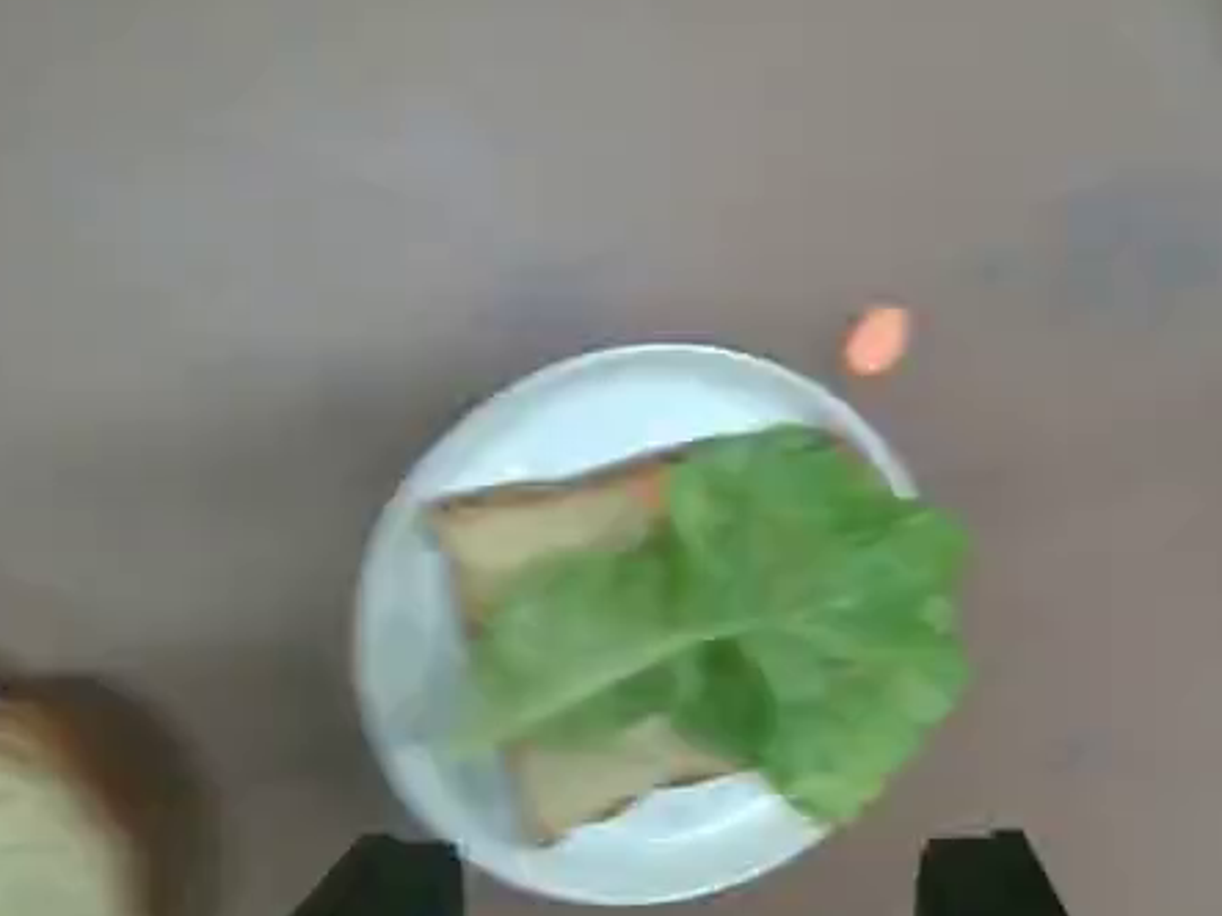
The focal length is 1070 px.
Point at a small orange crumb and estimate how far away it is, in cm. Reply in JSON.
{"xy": [875, 337], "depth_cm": 36.0}
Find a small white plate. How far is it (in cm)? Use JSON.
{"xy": [415, 677], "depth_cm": 32.3}
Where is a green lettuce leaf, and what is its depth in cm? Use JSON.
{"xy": [735, 600], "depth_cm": 32.0}
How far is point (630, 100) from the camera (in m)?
0.326
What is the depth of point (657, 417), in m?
0.338
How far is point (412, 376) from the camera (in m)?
0.323
